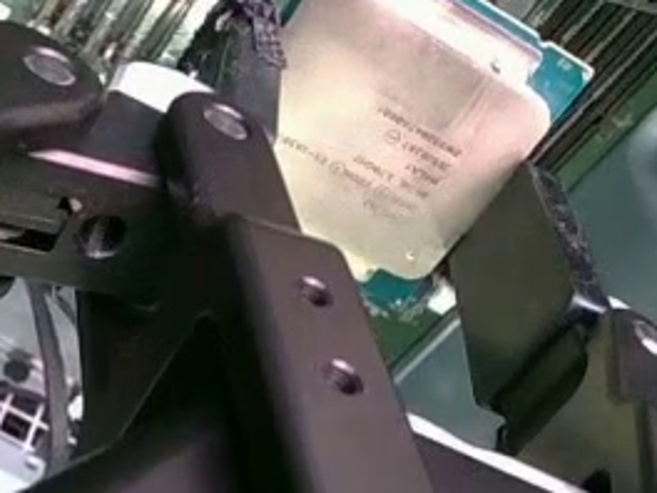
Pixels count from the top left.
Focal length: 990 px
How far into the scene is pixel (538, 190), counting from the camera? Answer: Around 14.8 cm.
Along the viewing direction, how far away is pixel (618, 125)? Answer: Around 31.5 cm.
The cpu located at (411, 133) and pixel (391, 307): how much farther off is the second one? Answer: Around 20.8 cm.
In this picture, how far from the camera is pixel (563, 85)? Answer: Around 14.9 cm.
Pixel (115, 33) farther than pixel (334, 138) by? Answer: Around 14.6 cm.
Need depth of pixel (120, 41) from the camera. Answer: Around 29.9 cm.
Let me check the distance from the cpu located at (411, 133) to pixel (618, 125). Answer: Around 18.2 cm.
